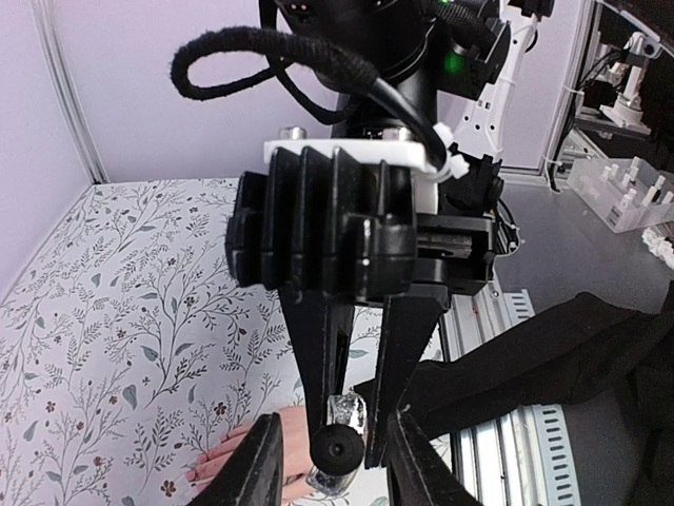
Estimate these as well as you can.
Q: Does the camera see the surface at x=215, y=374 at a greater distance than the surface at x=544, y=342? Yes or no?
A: Yes
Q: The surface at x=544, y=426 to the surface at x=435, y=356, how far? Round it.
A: Roughly 15 centimeters.
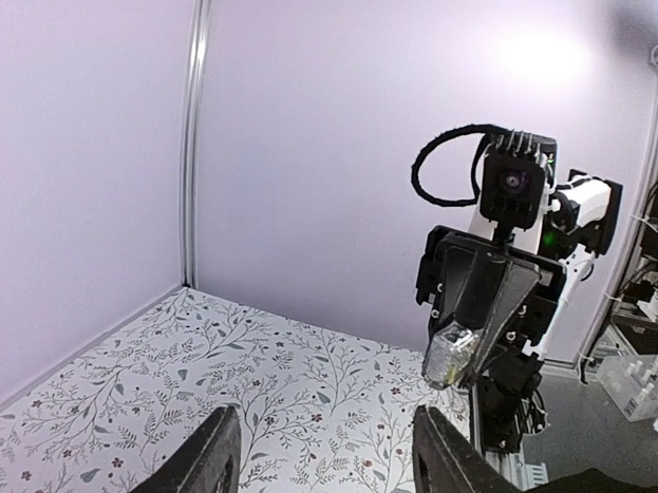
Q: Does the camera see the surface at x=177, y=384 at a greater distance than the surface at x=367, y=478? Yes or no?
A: Yes
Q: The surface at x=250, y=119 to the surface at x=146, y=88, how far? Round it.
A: Roughly 24 centimeters.
